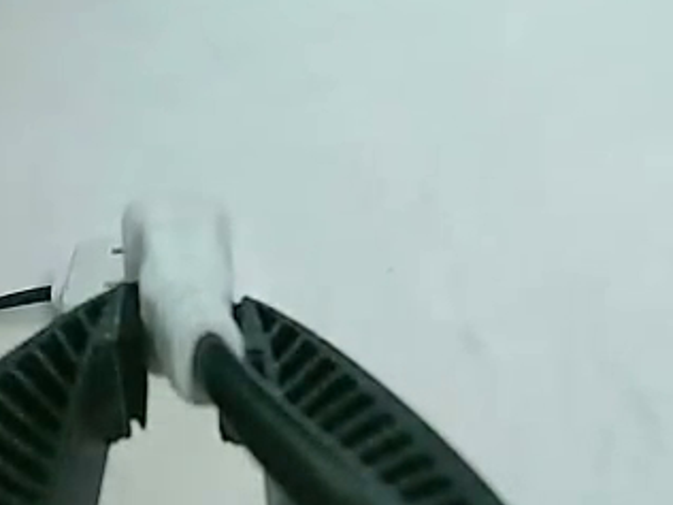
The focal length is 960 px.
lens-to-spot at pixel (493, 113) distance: 308 mm.
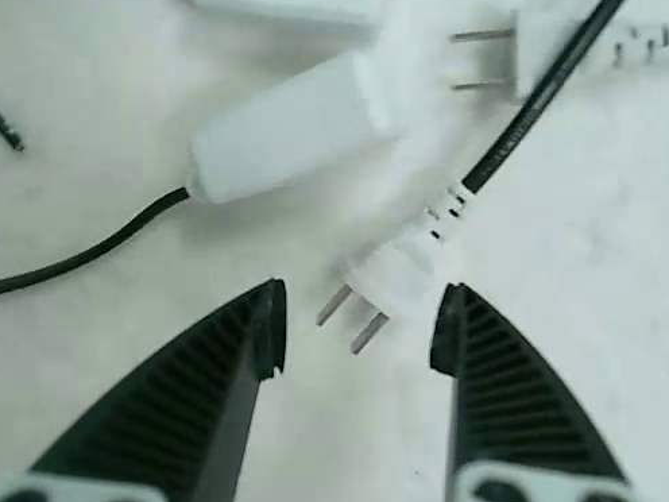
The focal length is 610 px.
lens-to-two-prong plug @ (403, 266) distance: 166 mm.
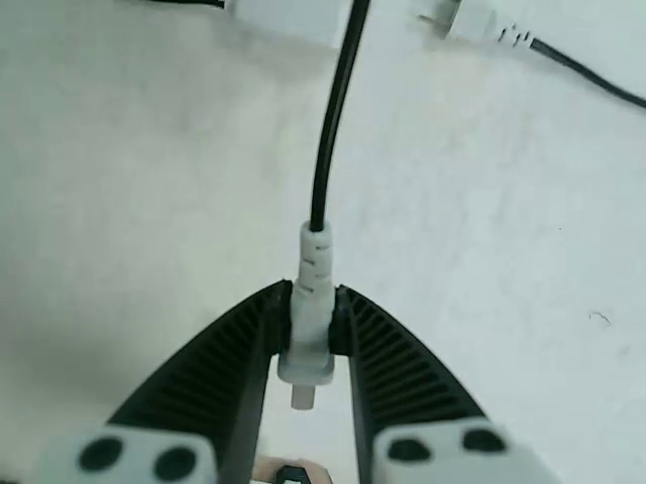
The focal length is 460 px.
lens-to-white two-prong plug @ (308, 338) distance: 125 mm.
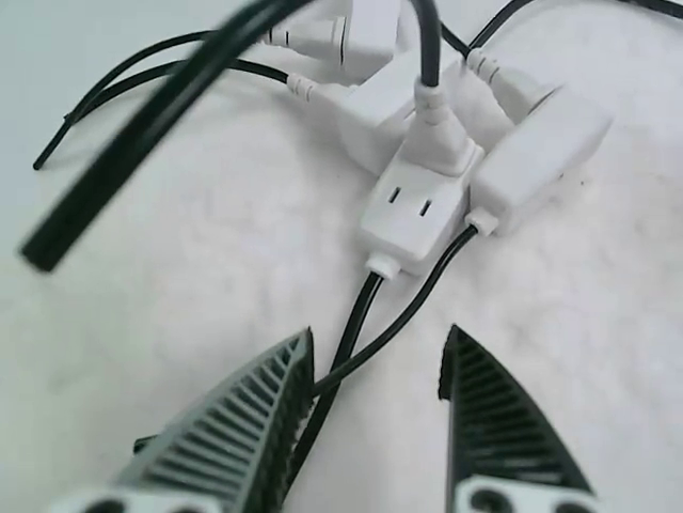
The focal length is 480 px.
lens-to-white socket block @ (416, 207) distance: 147 mm.
